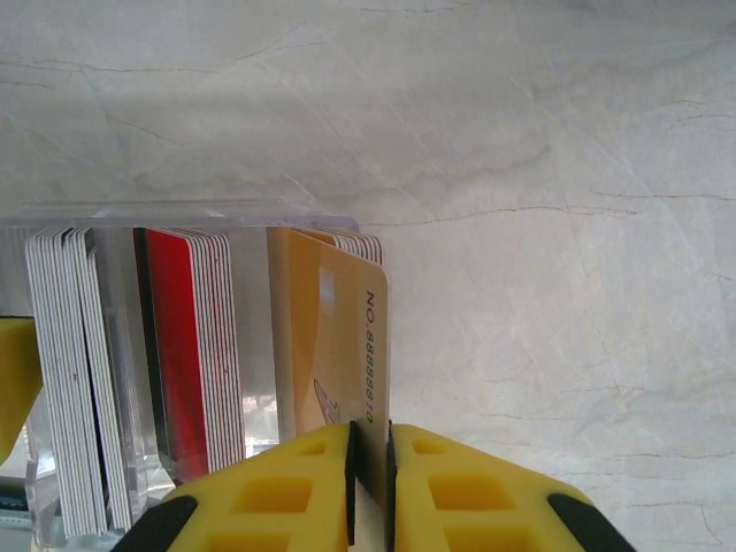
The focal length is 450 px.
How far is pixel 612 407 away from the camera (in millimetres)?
200

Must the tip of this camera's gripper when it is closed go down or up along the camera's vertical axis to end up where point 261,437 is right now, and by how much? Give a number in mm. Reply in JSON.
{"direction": "down", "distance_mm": 31}

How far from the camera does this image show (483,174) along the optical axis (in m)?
0.174

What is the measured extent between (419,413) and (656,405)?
4.28 inches

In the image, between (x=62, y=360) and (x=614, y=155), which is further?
(x=614, y=155)

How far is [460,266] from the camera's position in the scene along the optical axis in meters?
0.180

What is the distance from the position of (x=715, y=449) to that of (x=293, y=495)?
9.00 inches

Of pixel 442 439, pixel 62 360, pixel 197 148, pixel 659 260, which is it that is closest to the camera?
pixel 442 439

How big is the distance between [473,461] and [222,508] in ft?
0.127

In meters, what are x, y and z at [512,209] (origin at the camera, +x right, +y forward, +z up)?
(0.059, 0.177, 0.027)

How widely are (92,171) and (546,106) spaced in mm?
169

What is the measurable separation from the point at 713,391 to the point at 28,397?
26.4 centimetres

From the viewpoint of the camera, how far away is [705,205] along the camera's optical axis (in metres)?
0.185

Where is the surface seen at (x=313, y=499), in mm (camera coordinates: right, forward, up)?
(-7, 63, -31)

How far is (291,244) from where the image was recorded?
123 mm

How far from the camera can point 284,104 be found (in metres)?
0.162

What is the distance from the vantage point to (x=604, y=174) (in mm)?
178

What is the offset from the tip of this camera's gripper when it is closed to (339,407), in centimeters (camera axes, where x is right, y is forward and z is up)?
(-0.7, 0.8, 0.6)

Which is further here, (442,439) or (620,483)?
(620,483)

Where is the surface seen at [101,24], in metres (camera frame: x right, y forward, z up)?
(-0.088, 0.151, 0.086)

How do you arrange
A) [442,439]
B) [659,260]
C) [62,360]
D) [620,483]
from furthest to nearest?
1. [620,483]
2. [659,260]
3. [62,360]
4. [442,439]

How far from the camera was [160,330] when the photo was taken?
0.126 metres

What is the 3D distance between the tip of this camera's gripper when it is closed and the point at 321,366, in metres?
0.026

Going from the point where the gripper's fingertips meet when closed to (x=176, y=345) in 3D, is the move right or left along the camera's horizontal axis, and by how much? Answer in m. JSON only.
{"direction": "left", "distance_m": 0.051}

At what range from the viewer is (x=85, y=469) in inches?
4.87

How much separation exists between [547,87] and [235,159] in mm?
120
